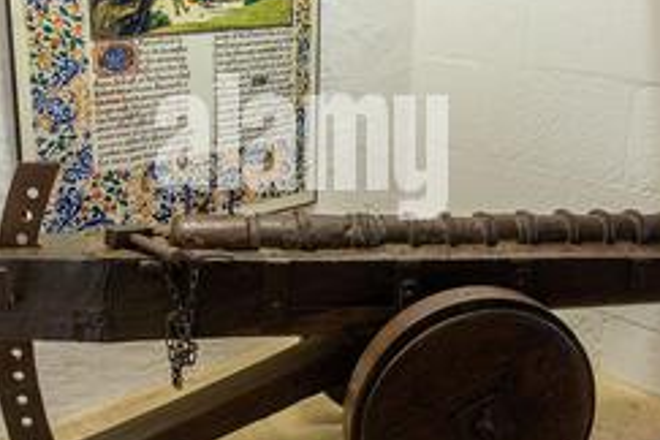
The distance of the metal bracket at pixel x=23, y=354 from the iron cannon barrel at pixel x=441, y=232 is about 1.00 m.
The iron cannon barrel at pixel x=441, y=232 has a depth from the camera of 2.43 m.
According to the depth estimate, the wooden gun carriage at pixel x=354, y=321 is 2.36 m from the camera.
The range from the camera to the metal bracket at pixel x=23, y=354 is 2.33 m.
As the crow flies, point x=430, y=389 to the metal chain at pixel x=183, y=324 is 0.56 m.
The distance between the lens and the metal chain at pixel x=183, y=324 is 2.23 m.
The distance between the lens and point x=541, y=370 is 2.34 m.
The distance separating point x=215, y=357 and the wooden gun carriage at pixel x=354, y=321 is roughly 1.01 m.
